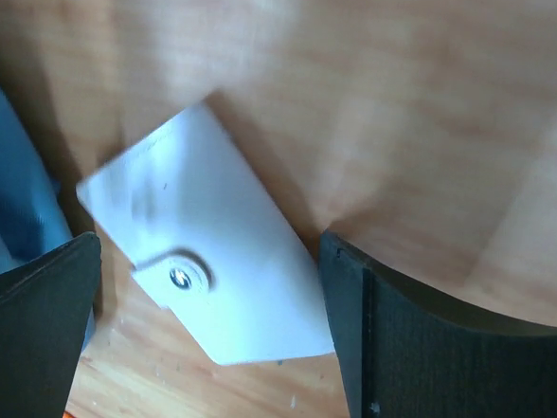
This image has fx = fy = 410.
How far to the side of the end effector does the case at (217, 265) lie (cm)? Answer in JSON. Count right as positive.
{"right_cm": 0.3}
